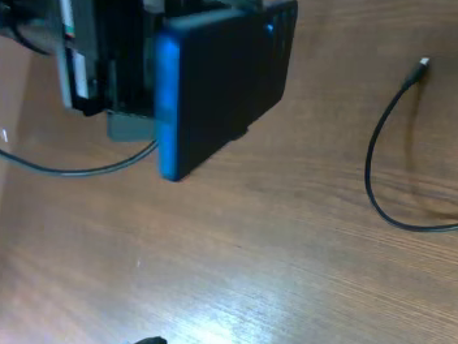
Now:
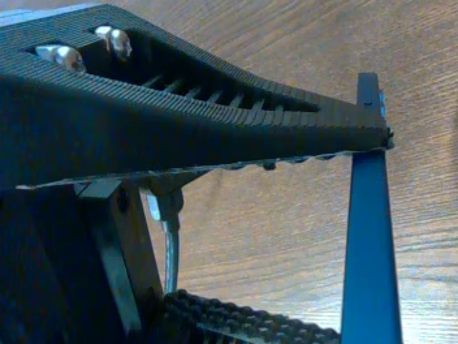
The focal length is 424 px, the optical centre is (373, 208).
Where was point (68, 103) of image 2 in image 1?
moved
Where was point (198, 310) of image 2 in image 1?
moved
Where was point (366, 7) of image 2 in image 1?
[362, 29]
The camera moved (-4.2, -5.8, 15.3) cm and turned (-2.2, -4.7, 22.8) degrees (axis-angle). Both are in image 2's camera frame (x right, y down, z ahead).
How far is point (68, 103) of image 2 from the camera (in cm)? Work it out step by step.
In image 1: it moved, so can't triangulate
Depth ≈ 6.6 cm
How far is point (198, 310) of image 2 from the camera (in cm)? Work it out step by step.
In image 1: it moved, so can't triangulate
Depth ≈ 15.2 cm
